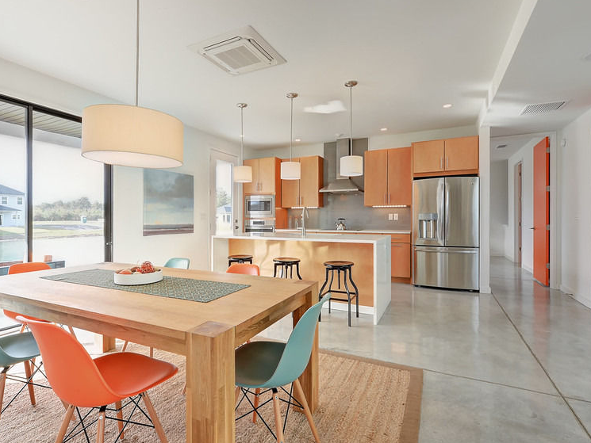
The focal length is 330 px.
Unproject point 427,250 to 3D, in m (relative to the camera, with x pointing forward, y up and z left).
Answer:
(5.39, -0.46, -2.10)

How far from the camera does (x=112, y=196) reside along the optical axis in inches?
160

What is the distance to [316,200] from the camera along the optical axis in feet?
21.8

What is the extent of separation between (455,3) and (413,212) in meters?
3.56

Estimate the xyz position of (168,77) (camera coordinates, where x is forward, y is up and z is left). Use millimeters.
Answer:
(3500, 1563, 1383)

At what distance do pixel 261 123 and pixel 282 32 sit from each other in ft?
8.73

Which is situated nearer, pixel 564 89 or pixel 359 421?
pixel 359 421

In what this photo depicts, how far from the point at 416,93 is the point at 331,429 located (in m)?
3.83

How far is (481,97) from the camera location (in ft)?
14.4

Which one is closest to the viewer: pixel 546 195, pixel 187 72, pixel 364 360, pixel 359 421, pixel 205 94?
pixel 359 421

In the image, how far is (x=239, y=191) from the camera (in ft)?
22.4

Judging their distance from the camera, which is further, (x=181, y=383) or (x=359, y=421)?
(x=181, y=383)

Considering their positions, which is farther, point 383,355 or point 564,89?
point 564,89

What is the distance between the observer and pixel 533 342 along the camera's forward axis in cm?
308

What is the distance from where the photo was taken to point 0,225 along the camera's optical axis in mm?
3051

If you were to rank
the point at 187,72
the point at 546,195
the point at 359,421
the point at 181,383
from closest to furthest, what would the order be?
the point at 359,421 < the point at 181,383 < the point at 187,72 < the point at 546,195

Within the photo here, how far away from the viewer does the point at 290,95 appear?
413cm

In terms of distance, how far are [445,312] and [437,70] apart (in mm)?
2720

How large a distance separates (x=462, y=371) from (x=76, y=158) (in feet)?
14.6

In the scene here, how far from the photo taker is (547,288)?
5.38m

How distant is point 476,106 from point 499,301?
8.80ft

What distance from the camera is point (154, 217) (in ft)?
15.4

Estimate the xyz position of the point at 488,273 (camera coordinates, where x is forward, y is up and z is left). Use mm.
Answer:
(5094, -775, -2862)
